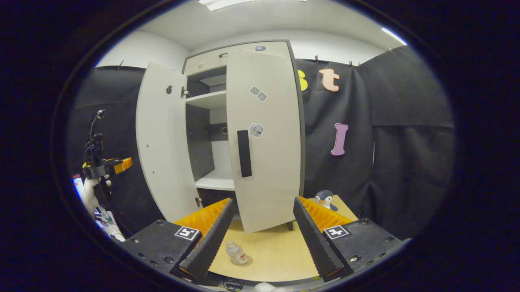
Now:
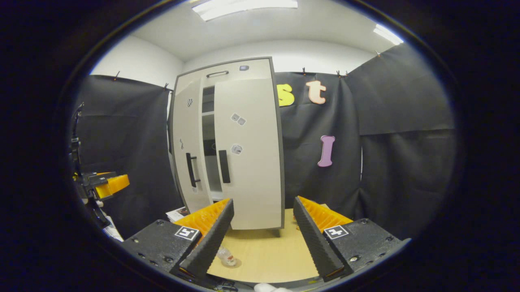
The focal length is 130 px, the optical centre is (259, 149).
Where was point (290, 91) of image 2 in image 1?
[303, 77]
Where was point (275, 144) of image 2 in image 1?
[297, 126]
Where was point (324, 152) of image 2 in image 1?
[337, 140]
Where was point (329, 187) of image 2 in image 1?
[341, 177]
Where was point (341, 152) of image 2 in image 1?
[353, 141]
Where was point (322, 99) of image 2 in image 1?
[336, 87]
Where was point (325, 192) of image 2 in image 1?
[337, 182]
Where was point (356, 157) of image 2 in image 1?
[369, 148]
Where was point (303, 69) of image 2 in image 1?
[315, 57]
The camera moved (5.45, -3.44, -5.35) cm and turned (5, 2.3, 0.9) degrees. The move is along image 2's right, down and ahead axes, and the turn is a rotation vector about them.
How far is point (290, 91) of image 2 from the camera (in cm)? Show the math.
In image 1: (303, 77)
Lens distortion: too large to triangulate
Estimated depth ≈ 104.5 cm
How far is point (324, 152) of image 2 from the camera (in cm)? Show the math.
In image 1: (337, 140)
Lens distortion: too large to triangulate
Estimated depth ≈ 100.3 cm
